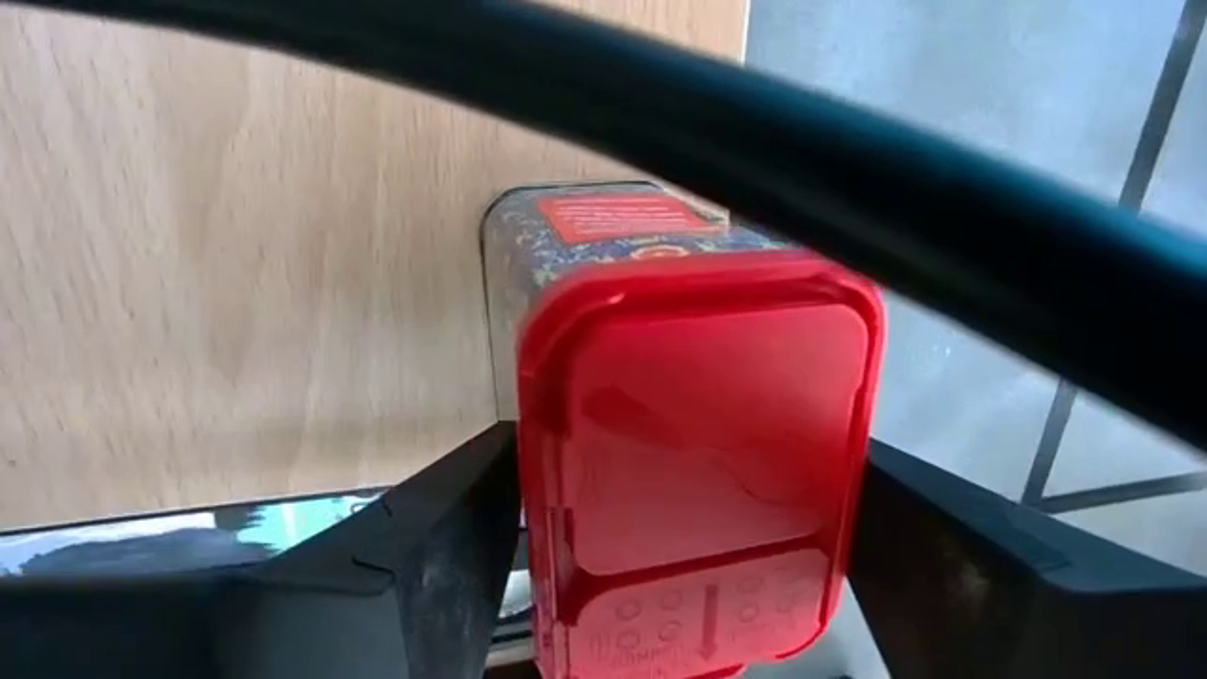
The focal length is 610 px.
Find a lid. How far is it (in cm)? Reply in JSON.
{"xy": [702, 357], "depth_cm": 7.0}
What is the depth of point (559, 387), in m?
0.07
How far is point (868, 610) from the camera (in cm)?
8.6
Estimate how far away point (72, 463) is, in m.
0.14
